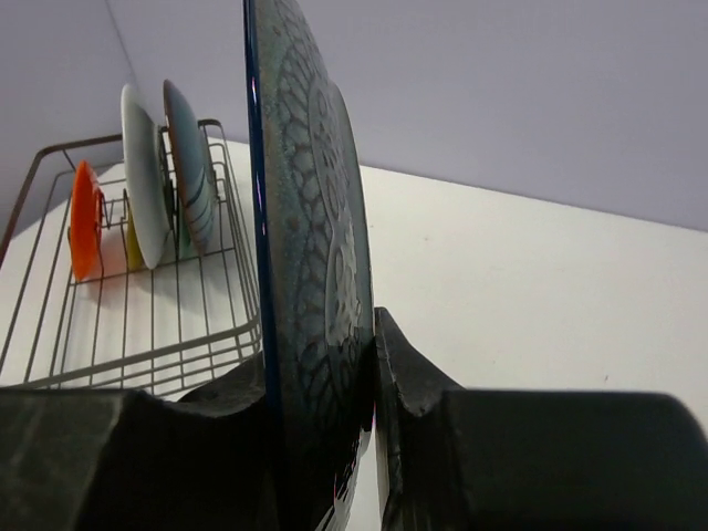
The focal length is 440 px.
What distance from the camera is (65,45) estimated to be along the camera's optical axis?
2.266ft

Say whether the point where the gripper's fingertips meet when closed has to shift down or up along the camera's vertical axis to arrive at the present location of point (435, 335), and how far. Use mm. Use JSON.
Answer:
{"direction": "down", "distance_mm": 65}

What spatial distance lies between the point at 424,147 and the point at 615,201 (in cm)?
29.8

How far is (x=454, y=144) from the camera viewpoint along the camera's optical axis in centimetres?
67.5

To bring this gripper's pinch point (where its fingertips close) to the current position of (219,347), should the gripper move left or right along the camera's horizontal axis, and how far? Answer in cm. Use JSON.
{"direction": "left", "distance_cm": 15.8}

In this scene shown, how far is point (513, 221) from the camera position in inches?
25.17

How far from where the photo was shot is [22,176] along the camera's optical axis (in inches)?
26.46

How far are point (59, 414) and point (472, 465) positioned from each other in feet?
0.104

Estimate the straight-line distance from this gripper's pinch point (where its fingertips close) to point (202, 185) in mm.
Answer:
412

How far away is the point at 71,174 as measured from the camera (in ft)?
2.431

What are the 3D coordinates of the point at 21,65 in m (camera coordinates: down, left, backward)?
(-0.292, 0.508, -0.638)

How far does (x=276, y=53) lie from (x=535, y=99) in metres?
0.583

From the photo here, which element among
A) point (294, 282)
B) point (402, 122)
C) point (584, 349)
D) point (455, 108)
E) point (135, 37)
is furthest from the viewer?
point (135, 37)

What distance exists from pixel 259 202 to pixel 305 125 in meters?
0.026

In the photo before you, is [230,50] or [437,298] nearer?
[437,298]

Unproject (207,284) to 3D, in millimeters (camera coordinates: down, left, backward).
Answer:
(29, 202, -560)

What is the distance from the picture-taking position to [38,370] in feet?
1.556

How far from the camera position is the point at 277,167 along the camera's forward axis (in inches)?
3.28

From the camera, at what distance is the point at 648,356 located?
0.472m

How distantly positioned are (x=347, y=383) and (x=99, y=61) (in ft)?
2.923

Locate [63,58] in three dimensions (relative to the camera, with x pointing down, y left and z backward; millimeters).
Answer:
(-329, 484, -691)

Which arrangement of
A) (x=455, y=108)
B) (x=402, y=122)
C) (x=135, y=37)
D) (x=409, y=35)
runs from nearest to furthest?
(x=409, y=35) < (x=455, y=108) < (x=402, y=122) < (x=135, y=37)

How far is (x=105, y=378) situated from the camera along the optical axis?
46.5 cm

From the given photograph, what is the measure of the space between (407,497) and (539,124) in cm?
66.0

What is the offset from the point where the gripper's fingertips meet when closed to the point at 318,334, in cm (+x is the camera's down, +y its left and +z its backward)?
(-0.4, 0.3, 6.1)

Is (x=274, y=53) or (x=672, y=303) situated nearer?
(x=274, y=53)

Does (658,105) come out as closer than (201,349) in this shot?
No
